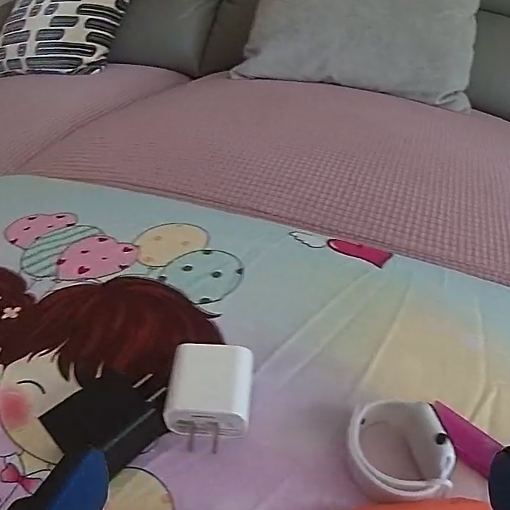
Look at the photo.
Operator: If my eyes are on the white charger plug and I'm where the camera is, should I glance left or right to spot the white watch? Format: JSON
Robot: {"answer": "right"}
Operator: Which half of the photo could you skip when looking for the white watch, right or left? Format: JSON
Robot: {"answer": "left"}
